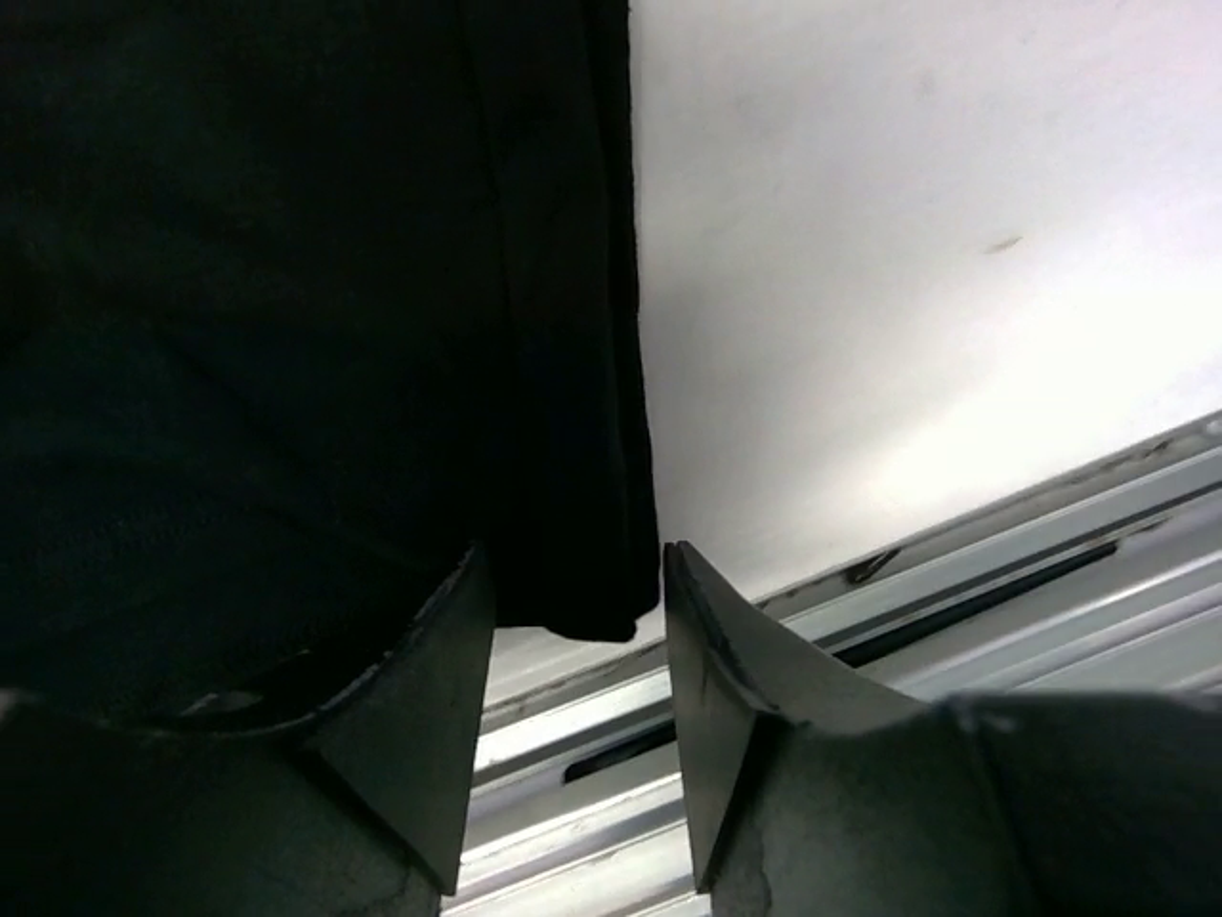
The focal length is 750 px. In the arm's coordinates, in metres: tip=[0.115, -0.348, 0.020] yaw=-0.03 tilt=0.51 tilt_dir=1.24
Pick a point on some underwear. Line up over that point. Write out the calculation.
Underwear: pixel (289, 287)
Going straight down, the gripper lands at: (581, 553)
Gap right in the image: about -0.048 m
Gap up in the image: about 0.054 m
Image right, in the arm's axes = (cos(yaw), sin(yaw)) = (cos(-0.03), sin(-0.03)) = (1.000, -0.030)
Image up, in the arm's axes = (-sin(yaw), cos(yaw)) = (0.030, 1.000)
Move = gap right * image right + gap up * image up = -0.048 * (1.000, -0.030) + 0.054 * (0.030, 1.000) = (-0.046, 0.055) m
New position = tip + move = (0.115, -0.348) + (-0.046, 0.055) = (0.069, -0.293) m
Distance to move = sqrt((-0.046)^2 + 0.055^2) = 0.072 m
Lined up already (within 0.02 m)? 0.072 >= 0.02, so no
